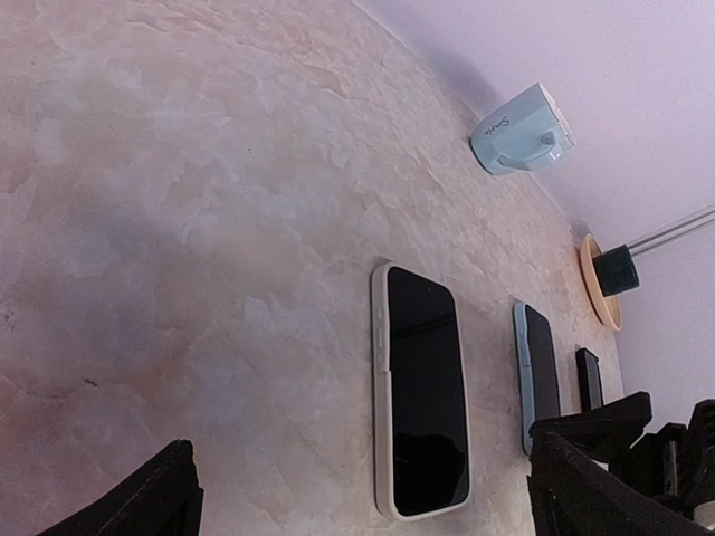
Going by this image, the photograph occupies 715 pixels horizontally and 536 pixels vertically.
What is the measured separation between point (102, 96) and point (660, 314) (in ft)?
3.28

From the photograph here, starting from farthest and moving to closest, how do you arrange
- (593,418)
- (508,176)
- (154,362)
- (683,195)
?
(683,195)
(508,176)
(593,418)
(154,362)

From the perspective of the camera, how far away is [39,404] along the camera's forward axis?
9.9 centimetres

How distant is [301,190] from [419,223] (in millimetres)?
111

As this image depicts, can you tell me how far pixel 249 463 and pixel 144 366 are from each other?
0.193 feet

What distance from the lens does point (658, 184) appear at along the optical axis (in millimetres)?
628

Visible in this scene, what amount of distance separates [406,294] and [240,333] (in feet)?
0.37

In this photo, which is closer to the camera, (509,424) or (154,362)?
(154,362)

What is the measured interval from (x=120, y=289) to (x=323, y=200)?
13.3 cm

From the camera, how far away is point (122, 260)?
0.14m

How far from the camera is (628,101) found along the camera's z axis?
48.6 centimetres

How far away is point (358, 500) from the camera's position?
0.17 m

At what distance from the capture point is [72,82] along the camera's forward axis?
0.14m

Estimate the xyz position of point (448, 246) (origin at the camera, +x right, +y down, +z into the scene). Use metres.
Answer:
(0.074, -0.019, 0.321)

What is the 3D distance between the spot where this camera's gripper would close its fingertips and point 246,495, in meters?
0.08

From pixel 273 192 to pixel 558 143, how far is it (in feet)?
0.99

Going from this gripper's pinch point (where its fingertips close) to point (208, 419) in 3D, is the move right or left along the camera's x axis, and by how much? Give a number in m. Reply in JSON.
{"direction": "left", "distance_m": 0.061}

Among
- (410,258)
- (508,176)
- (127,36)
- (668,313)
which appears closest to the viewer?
(127,36)

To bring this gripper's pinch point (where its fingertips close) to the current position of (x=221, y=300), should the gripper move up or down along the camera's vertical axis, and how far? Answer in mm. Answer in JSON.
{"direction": "up", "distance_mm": 37}

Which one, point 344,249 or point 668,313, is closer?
point 344,249

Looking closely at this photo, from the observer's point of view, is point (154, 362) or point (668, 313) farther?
point (668, 313)

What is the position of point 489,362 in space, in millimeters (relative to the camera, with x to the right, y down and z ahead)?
(107, 76, 304)

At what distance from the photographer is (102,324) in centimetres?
12.6

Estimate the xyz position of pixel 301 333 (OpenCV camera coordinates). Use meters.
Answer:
(-0.028, 0.032, 0.190)

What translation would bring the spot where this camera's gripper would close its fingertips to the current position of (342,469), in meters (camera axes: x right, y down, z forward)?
(-0.009, 0.048, 0.082)

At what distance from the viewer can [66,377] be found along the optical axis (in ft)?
0.36

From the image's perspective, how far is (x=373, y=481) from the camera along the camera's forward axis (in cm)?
18.6
